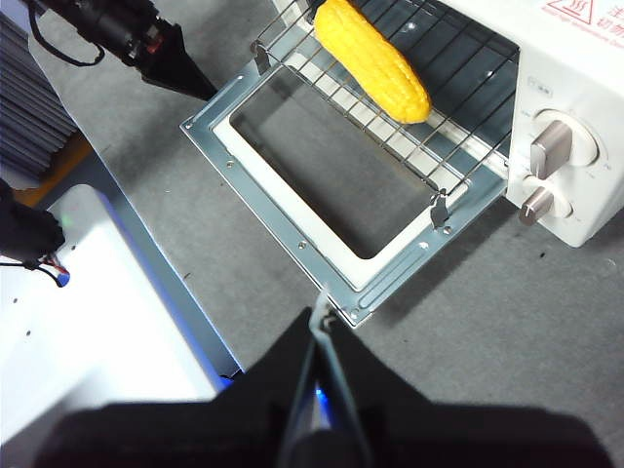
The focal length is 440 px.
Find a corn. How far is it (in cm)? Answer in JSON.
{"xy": [345, 33], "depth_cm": 34.8}
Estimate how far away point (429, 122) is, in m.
0.382
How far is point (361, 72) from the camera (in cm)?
34.7
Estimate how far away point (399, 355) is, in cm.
36.6
